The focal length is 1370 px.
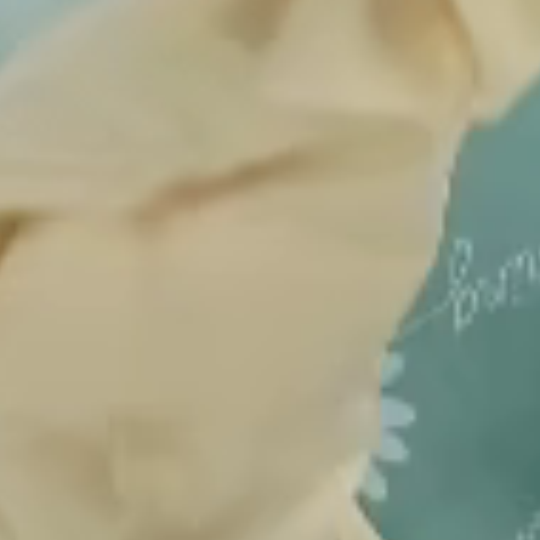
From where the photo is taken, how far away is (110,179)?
55.6 centimetres

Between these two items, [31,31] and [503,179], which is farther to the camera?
[503,179]

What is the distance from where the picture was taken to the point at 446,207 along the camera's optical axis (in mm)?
645

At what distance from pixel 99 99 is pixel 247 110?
0.222 ft

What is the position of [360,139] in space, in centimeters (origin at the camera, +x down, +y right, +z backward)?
(-5.8, 4.0, -62.6)

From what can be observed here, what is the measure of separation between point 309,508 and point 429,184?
16.6 centimetres

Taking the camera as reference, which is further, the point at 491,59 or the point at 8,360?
the point at 491,59

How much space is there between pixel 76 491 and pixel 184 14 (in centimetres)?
21.0

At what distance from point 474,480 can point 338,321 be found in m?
0.096

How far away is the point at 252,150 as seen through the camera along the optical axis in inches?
23.42

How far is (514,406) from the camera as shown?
24.96 inches

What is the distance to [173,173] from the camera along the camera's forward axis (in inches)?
22.53

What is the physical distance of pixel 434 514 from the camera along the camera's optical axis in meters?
0.598

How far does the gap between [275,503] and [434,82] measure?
0.218 metres

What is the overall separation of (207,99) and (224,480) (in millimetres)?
161

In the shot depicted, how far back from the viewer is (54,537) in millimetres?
510

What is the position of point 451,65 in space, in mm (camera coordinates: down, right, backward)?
(-95, 84, -663)

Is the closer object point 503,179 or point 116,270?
point 116,270

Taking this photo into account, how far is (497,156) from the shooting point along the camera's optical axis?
666 millimetres

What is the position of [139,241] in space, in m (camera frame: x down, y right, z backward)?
(-0.012, -0.053, -0.558)

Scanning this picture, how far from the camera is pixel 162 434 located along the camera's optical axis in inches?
21.33
